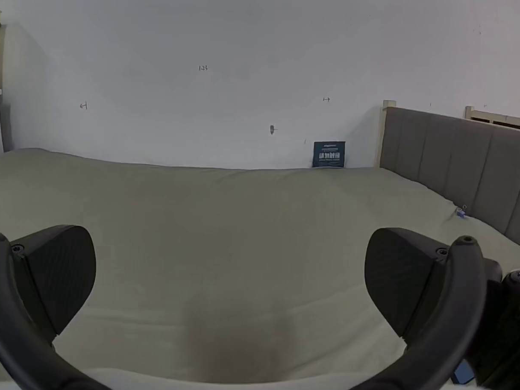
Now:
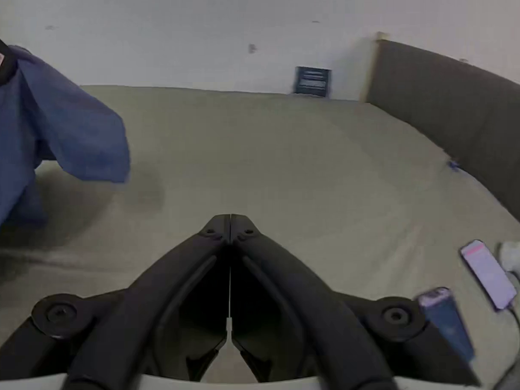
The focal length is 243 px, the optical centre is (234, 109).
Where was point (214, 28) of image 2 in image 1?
[236, 112]
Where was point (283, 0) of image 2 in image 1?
[296, 83]
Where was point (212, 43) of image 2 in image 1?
[235, 126]
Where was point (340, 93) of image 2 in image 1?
[356, 162]
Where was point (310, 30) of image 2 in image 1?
[322, 107]
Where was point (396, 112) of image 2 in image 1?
[406, 173]
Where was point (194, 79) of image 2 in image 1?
[220, 159]
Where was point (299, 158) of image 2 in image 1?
[320, 227]
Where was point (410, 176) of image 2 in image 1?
[418, 230]
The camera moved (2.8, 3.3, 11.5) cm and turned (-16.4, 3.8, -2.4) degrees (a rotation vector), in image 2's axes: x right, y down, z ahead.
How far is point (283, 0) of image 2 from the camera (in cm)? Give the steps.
Match in image 1: (296, 83)
Lens distortion: too large to triangulate
Depth ≈ 96.8 cm
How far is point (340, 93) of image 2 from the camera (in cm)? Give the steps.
Match in image 1: (356, 162)
Lens distortion: too large to triangulate
Depth ≈ 115.3 cm
